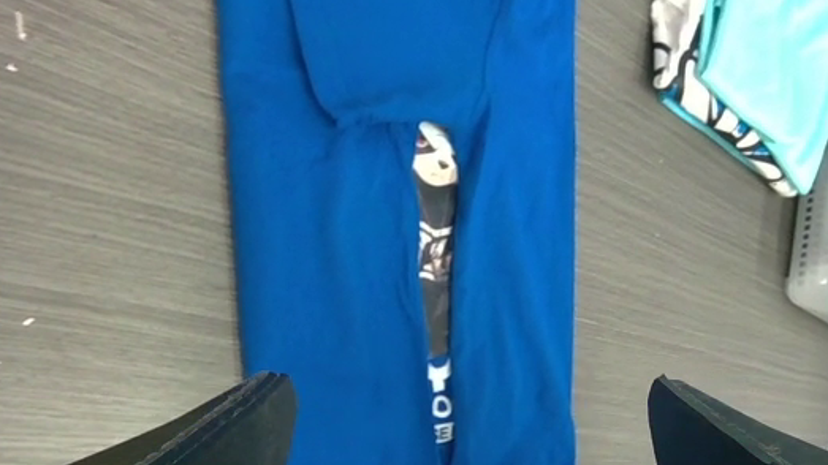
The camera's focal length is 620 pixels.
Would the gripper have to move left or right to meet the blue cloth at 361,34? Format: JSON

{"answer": "left"}

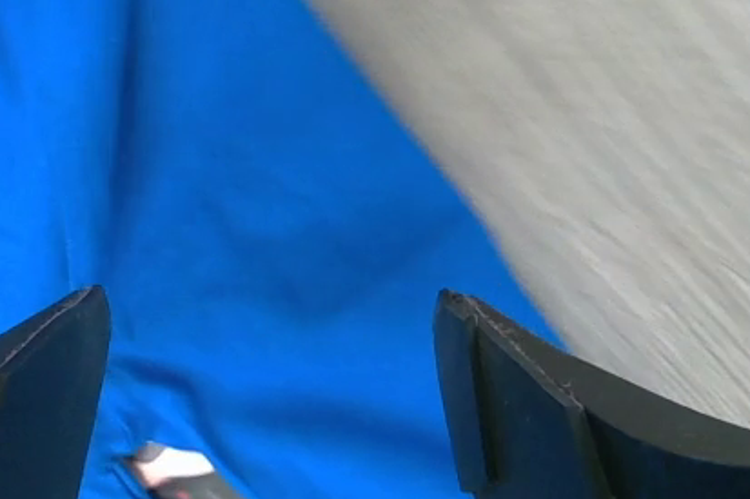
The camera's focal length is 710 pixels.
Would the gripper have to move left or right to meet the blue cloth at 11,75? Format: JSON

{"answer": "left"}

